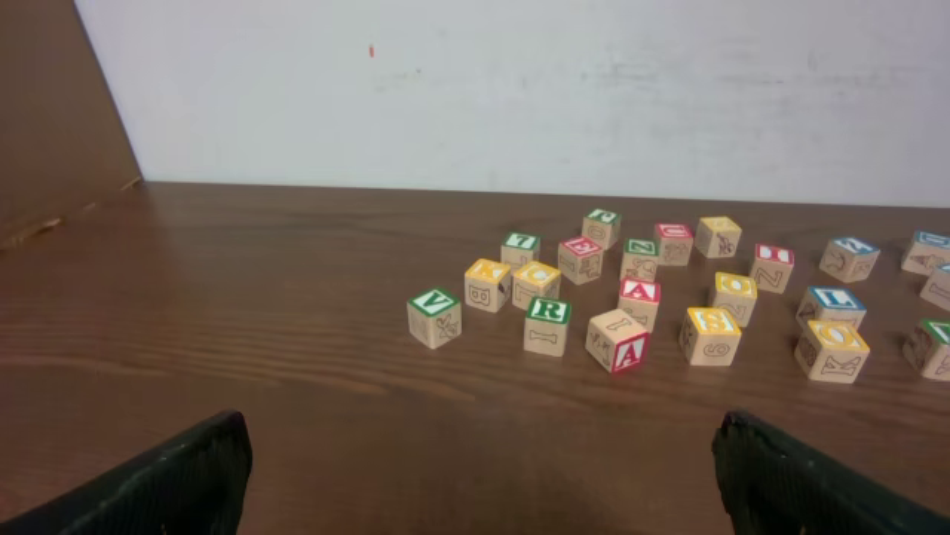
If the robot picked up the cube seen at (833, 351), which horizontal direction would it need to carry it to reach the block seen at (434, 306)? Answer: left
If the gripper moves 34 centimeters straight forward, do its fingertips overshoot the position level with the cube seen at (833, 351)? True or false? Answer: true
